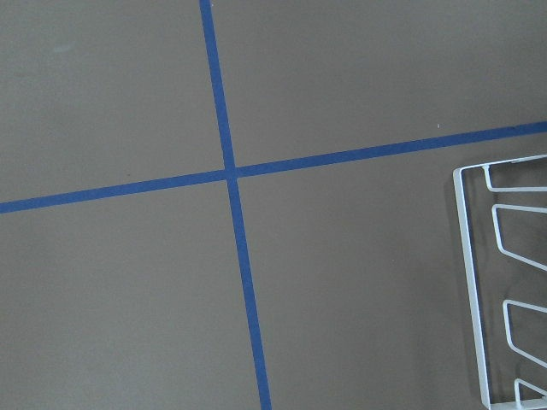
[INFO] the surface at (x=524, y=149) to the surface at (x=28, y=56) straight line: 0.484 meters.
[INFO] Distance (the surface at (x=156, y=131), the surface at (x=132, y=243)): 0.111 meters.
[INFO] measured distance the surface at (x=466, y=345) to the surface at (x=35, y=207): 0.437 meters.
